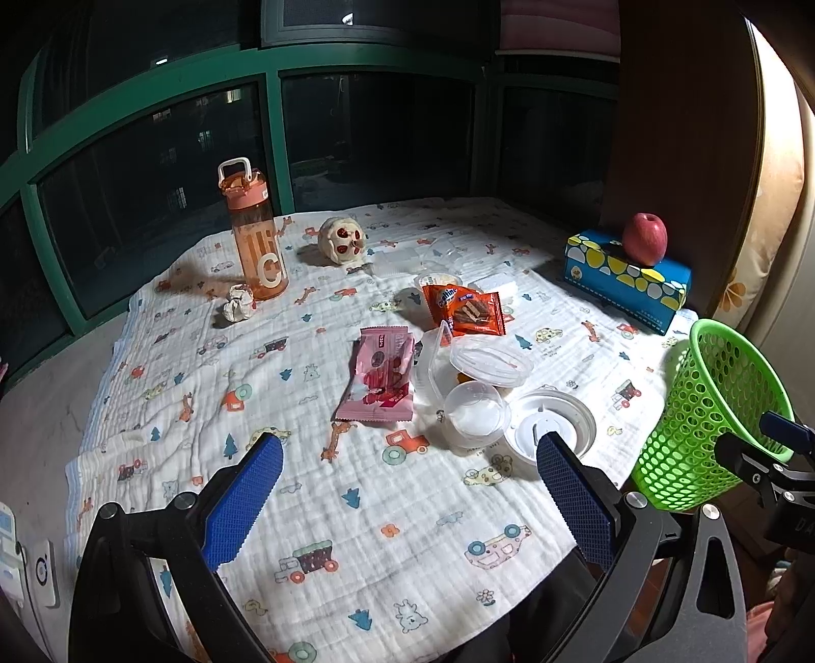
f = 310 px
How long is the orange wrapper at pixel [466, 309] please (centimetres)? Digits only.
10.3
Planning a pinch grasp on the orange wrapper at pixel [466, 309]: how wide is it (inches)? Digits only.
2.5
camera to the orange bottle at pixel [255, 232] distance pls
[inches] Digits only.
16.3
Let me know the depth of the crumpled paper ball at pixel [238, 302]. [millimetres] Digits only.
411
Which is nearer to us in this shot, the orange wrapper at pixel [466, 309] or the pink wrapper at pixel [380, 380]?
pink wrapper
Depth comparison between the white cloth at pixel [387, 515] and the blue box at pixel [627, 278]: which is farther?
blue box
